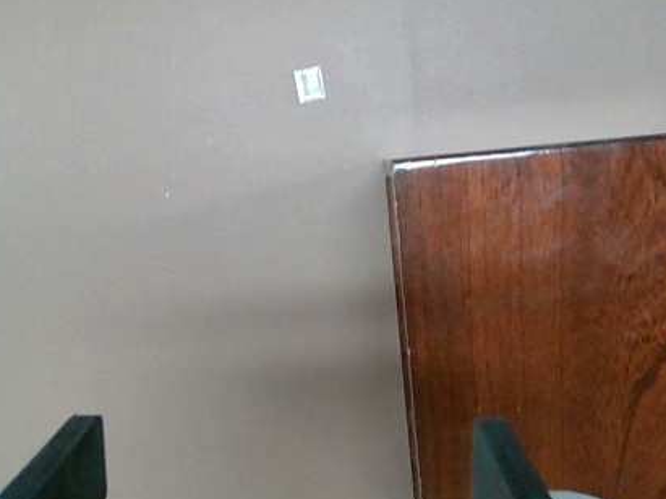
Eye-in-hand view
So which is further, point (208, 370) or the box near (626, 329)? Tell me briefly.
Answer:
Probably point (208, 370).
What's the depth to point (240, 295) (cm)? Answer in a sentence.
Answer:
I'd estimate 58.5 cm.
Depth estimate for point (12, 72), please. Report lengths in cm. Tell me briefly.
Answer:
Depth: 56.7 cm.
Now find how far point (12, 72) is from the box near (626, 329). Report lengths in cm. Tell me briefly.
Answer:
55.1 cm or so.
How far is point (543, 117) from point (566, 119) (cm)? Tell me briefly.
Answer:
About 2.0 cm, straight-line.
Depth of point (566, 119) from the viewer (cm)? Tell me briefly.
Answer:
Close to 55.2 cm.
